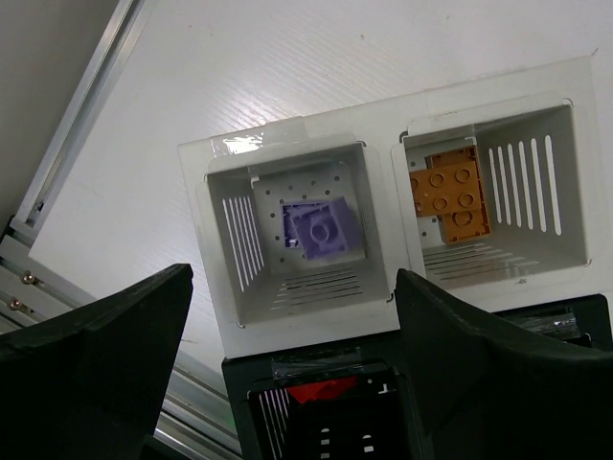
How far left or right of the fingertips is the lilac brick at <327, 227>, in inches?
0.8 inches right.
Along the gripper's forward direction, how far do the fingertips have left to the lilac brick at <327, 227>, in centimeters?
9.1 centimeters.
